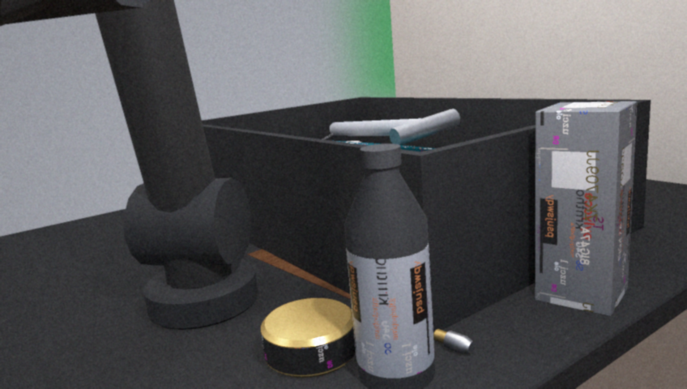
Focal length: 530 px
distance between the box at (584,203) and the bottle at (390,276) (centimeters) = 21.7
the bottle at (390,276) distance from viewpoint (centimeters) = 38.2
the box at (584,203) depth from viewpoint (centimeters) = 48.0
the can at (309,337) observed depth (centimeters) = 43.4
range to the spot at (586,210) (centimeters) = 48.0
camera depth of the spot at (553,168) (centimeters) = 48.9
